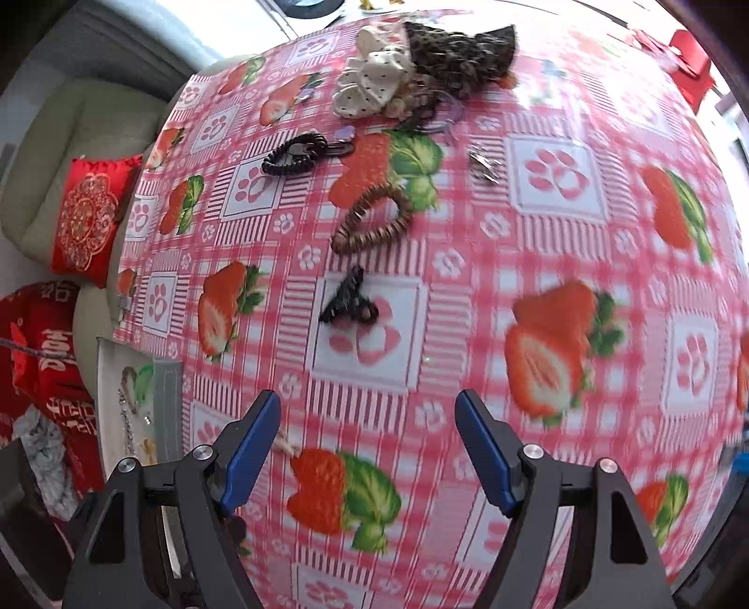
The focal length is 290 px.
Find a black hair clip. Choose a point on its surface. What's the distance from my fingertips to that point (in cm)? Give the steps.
Where the fingertips would meet: pixel (369, 399), depth ~ 12.9 cm
Black hair clip: pixel (347, 301), depth ~ 17.1 cm
Ahead = object depth - fingertip depth = 17.1 - 12.9 = 4.2 cm
Right of the fingertips ~ -1.3 cm
Down from the fingertips ~ -4.7 cm
Total distance = sqrt(ahead**2 + right**2 + down**2) = sqrt(4.2**2 + (-1.3)**2 + (-4.7)**2) = 6.4 cm
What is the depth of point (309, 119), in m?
0.226
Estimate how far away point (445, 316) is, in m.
0.168
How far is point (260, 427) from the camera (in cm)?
9.1
